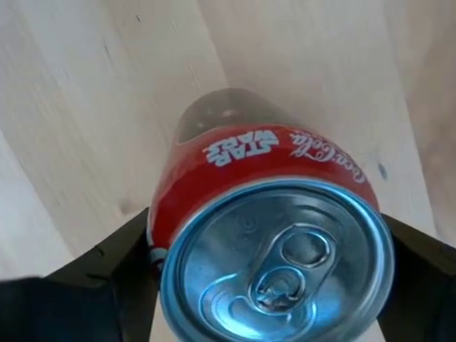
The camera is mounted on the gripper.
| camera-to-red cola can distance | 7.7 cm |
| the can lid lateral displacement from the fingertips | 0.2 cm to the right |
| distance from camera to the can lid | 7.8 cm |
